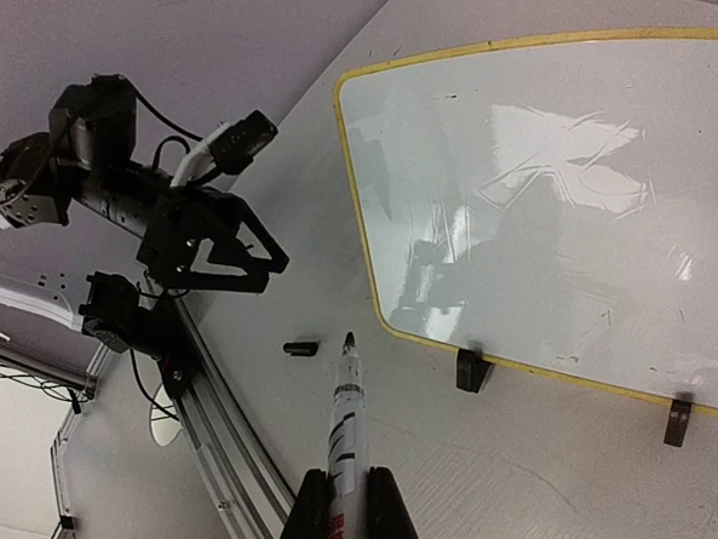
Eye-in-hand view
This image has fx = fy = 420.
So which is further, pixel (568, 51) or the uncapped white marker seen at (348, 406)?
Pixel (568, 51).

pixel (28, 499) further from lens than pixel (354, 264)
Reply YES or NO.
YES.

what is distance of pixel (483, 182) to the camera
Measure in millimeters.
Approximately 236 mm.

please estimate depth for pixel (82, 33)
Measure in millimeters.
Approximately 456 mm.

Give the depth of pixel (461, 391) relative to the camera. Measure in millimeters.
Approximately 315 mm.

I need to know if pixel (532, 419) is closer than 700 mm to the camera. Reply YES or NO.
YES.

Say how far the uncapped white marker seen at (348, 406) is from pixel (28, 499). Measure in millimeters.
Approximately 1726 mm.

